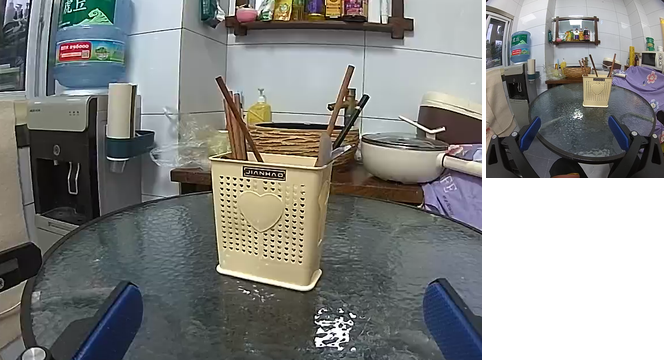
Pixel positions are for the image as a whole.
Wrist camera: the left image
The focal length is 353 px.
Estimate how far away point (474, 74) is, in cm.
124.6
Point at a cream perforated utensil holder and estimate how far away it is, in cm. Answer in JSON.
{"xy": [271, 220], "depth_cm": 41.0}
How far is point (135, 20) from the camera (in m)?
1.110
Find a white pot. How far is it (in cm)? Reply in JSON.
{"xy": [402, 158], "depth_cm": 95.6}
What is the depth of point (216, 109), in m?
1.424
